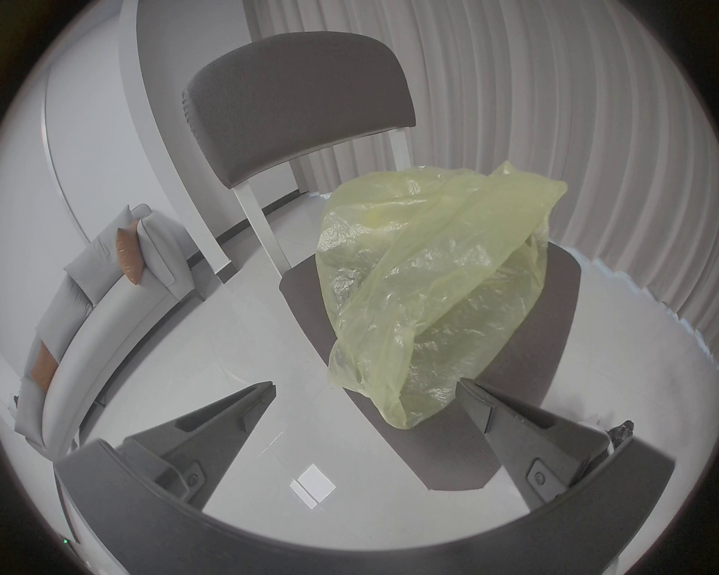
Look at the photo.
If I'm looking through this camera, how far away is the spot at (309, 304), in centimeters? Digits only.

26.0

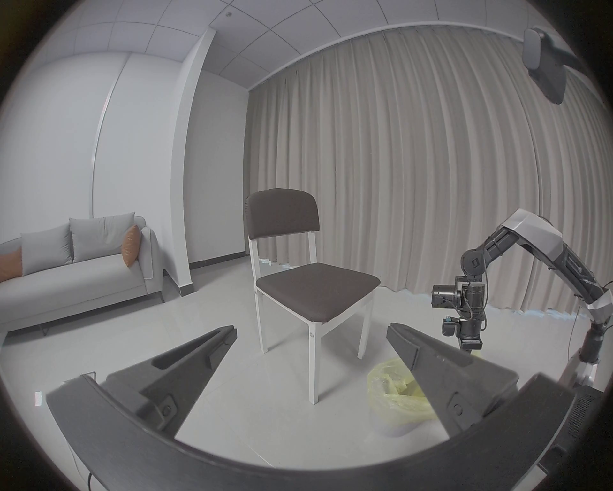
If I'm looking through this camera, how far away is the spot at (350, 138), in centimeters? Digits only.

146.3

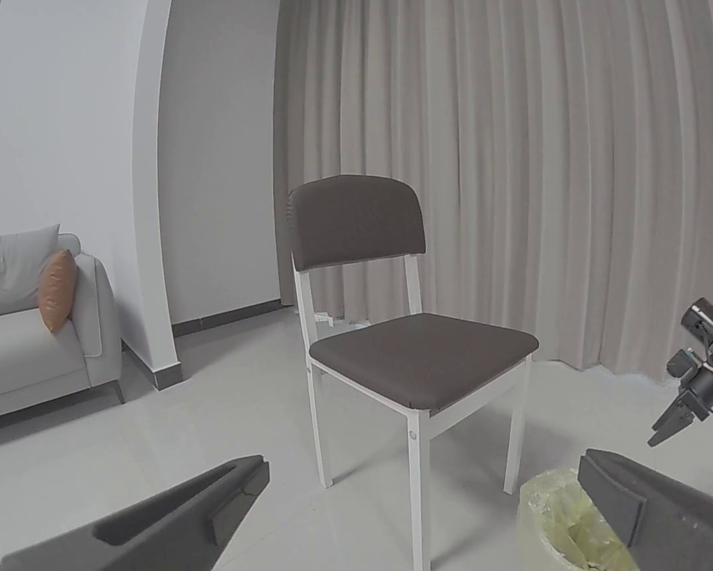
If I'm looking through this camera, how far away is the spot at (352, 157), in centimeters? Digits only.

210.0

